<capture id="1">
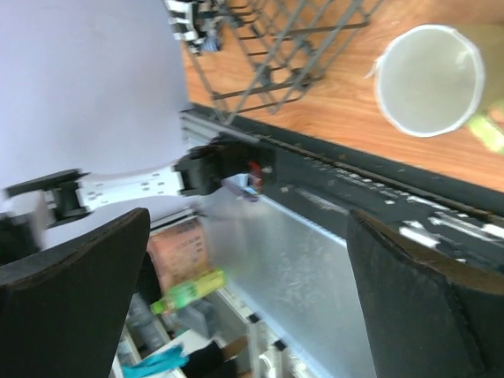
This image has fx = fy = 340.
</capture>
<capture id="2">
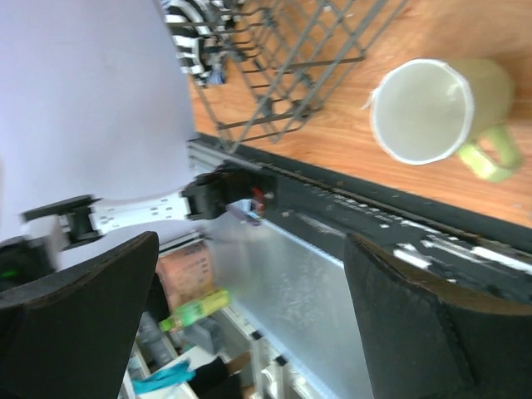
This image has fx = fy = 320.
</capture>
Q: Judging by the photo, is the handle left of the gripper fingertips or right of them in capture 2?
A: right
